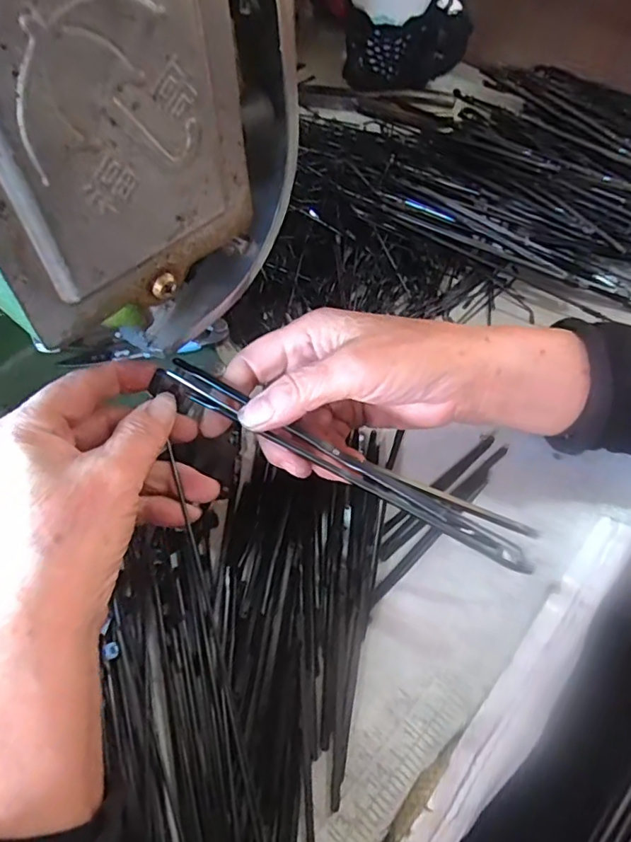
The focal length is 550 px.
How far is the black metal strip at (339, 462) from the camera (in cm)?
25.4
